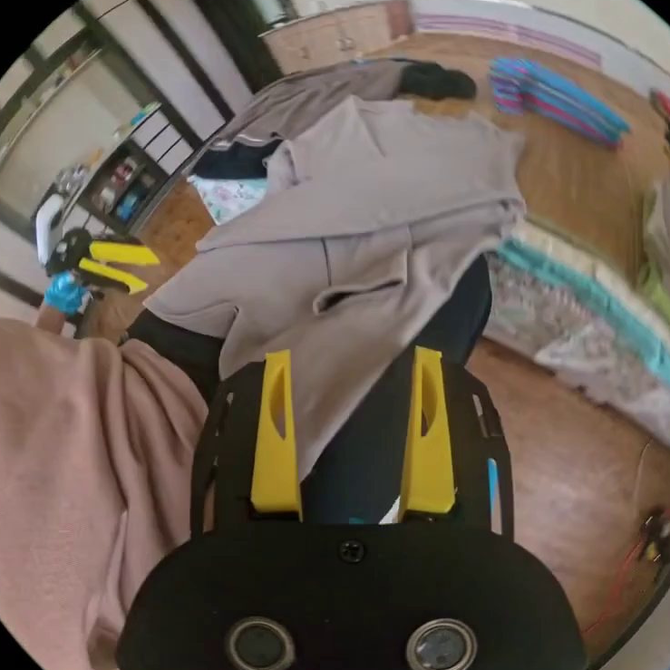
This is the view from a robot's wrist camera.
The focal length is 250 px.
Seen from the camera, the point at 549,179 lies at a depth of 20.5 inches.
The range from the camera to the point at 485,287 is 17.5 inches.
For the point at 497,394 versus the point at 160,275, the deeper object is the point at 160,275.
